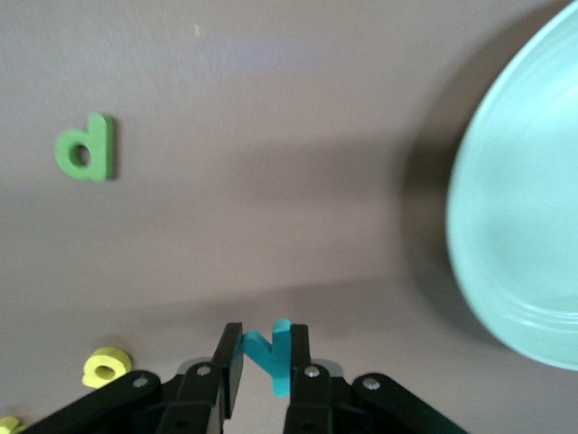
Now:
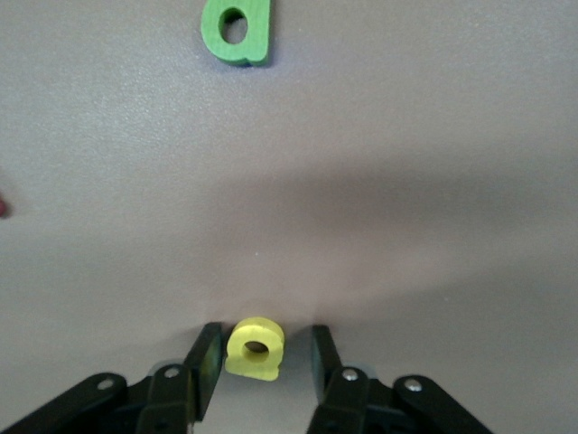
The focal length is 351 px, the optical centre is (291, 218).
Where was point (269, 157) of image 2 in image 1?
[115, 241]
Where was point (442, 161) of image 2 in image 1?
[240, 254]
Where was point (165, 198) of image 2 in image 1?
[36, 263]
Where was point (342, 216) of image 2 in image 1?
[169, 285]
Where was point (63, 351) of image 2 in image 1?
out of view
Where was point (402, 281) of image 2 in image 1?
[214, 330]
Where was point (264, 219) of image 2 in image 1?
[112, 282]
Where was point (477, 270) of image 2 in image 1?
[267, 327]
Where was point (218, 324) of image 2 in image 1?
[80, 350]
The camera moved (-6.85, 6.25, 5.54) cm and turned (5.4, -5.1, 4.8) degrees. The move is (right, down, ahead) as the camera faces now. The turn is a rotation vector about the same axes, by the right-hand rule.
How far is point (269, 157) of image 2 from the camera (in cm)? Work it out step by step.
Match in image 1: (115, 241)
Lens distortion: small
With the camera's turn undone = (115, 241) rotated by (-5.4, 5.1, -4.8) degrees = (154, 286)
Disparity in y = 286 - 157 = 129 px
Pixels from centre = 286 - 218 = 68 px
Depth = (focal length * move down - pixels from centre * move ahead) / disparity = (351 * 6.25 - 68 * 5.54) / 129 = (2193.75 - 376.72) / 129 = 1817.03 / 129 = 14.1 cm
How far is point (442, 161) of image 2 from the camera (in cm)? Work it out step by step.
Match in image 1: (240, 254)
Lens distortion: small
With the camera's turn undone = (240, 254) rotated by (-5.4, 5.1, -4.8) degrees = (276, 290)
Disparity in x = 276 - 442 = -166 px
Pixels from centre = 276 - 291 = -15 px
Depth = (focal length * move right - pixels from centre * move ahead) / disparity = (351 * (-6.85) - (-15) * 5.54) / (-166) = (-2404.35 - (-83.1)) / (-166) = -2321.25 / (-166) = 14.0 cm
